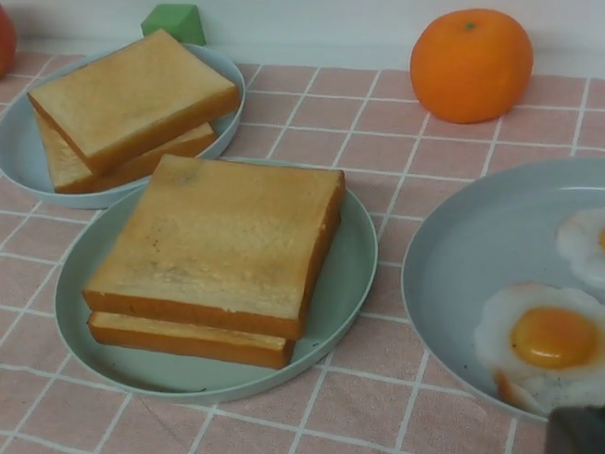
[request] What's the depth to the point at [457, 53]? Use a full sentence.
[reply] The point at [457, 53] has a depth from the camera of 53.1 cm.
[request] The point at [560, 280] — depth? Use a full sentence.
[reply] The point at [560, 280] is at a depth of 44.6 cm.
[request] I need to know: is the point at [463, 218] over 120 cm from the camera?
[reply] Nope
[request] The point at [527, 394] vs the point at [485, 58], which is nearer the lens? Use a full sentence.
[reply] Of the point at [527, 394] and the point at [485, 58], nearest the camera position is the point at [527, 394].
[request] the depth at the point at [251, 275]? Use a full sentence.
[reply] The estimated depth of the point at [251, 275] from the camera is 42.6 cm.
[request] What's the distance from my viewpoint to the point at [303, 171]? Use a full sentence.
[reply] From where the picture was taken, the point at [303, 171] is about 48.3 cm away.
